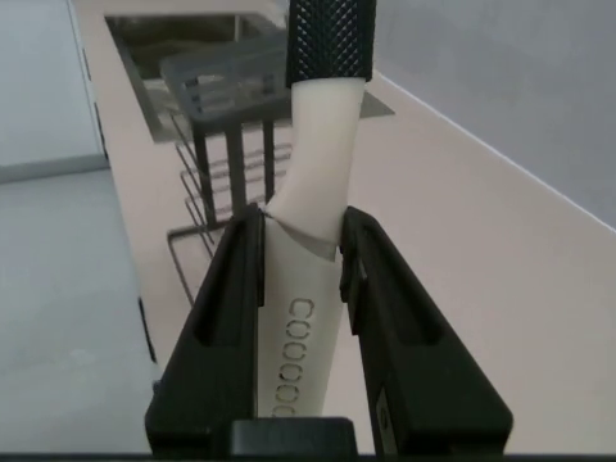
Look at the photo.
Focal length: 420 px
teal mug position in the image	No teal mug visible
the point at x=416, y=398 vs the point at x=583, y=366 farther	point at x=583, y=366
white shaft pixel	x=313, y=167
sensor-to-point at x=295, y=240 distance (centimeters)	11.8
